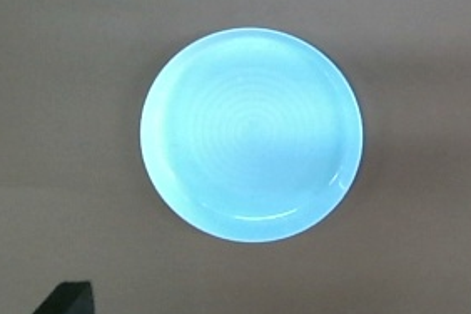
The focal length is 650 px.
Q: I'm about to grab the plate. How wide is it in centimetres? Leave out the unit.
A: 18.6
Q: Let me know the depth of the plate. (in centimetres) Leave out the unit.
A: 55.6
